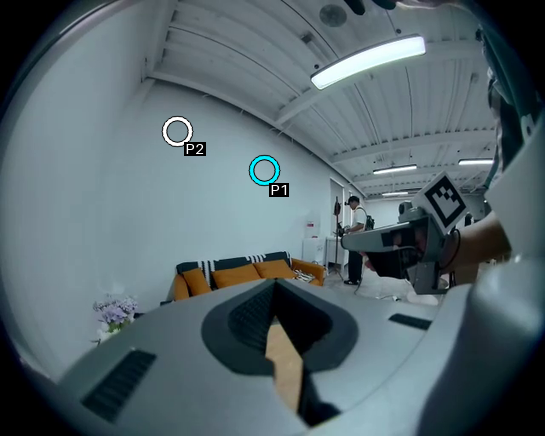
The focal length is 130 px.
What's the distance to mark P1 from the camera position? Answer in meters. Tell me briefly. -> About 1.84 metres.
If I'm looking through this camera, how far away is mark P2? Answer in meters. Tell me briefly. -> About 1.04 metres from the camera.
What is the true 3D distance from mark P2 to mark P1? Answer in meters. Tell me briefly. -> Close to 1.23 metres.
